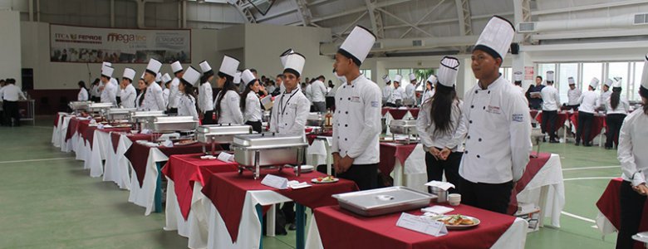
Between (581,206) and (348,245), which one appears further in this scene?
(581,206)

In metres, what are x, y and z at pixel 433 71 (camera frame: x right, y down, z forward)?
(3.32, -1.60, 17.36)

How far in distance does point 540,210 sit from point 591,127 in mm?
6500

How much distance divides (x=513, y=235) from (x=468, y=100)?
31.9 inches

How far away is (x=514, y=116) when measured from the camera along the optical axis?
8.12 feet

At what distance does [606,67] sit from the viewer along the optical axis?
1212 centimetres

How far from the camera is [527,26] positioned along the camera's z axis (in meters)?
12.2

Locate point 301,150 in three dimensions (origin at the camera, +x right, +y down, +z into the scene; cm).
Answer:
(-12, 14, 308)

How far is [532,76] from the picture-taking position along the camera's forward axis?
13.1 metres

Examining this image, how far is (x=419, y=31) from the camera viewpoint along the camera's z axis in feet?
53.7

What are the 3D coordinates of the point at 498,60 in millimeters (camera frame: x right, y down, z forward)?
(778, -286, 2539)

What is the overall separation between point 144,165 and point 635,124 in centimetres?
356

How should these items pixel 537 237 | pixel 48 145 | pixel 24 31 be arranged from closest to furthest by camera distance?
pixel 537 237 < pixel 48 145 < pixel 24 31

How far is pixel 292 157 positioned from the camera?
10.1 feet

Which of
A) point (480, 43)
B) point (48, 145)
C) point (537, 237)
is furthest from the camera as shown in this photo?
point (48, 145)

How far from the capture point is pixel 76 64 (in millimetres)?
17844

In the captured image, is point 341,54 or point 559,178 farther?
point 559,178

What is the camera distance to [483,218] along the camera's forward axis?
2148 mm

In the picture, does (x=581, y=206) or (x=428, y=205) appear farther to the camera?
(x=581, y=206)

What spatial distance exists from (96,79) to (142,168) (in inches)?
508

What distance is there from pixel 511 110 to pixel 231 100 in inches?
123

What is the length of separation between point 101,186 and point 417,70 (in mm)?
13223

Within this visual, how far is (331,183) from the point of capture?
290 centimetres
